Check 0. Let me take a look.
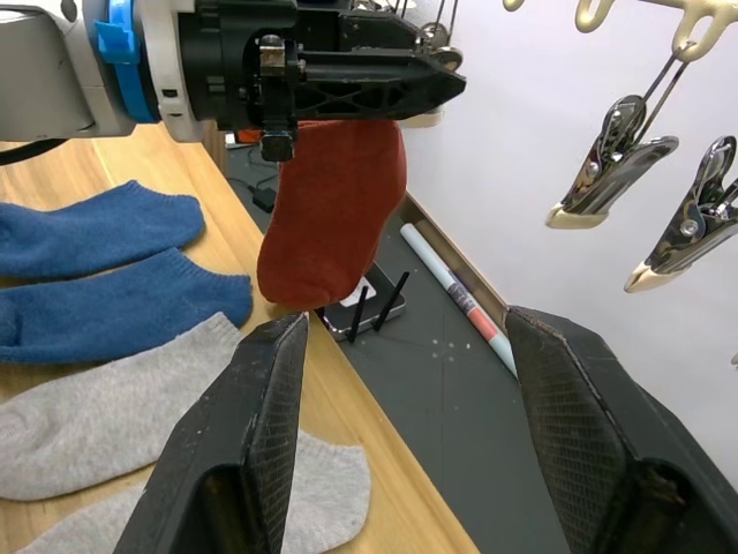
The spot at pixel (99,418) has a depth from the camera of 27.1cm.
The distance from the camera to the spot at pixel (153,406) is 28.4cm.
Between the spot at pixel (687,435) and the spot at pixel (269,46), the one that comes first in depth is the spot at pixel (687,435).
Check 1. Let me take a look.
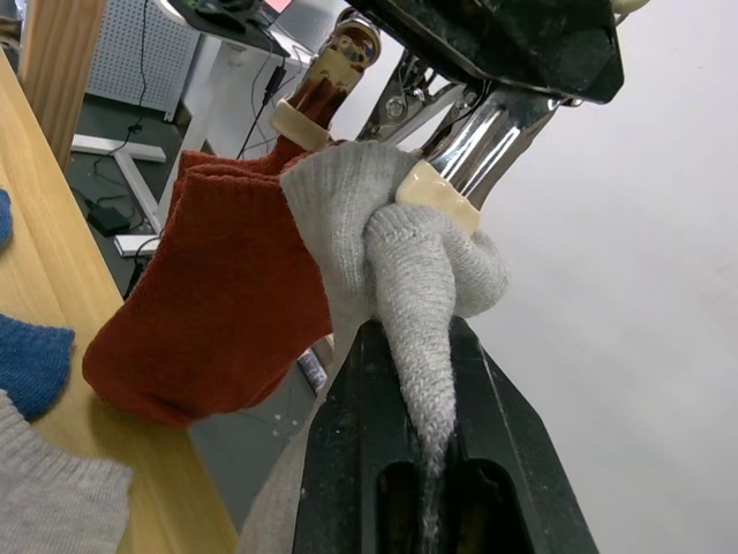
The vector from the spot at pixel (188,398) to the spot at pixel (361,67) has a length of 16.4cm.
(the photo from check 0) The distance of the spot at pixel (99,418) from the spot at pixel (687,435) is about 30.3cm.
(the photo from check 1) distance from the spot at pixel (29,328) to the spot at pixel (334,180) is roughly 21.2cm
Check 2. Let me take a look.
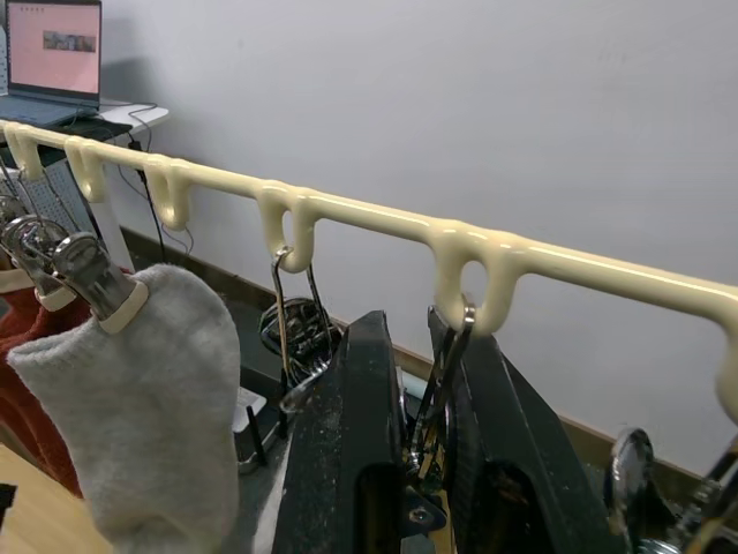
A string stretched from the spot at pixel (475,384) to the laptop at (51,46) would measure 130.1cm.
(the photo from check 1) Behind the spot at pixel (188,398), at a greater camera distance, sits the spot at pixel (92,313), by 4.4cm.
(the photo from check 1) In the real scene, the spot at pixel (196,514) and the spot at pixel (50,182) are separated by 24.6cm, point to point.
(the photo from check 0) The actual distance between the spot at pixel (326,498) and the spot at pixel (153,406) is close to 12.3cm.
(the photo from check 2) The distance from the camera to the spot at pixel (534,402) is 7.0cm.
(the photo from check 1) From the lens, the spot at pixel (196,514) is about 20.6cm away.
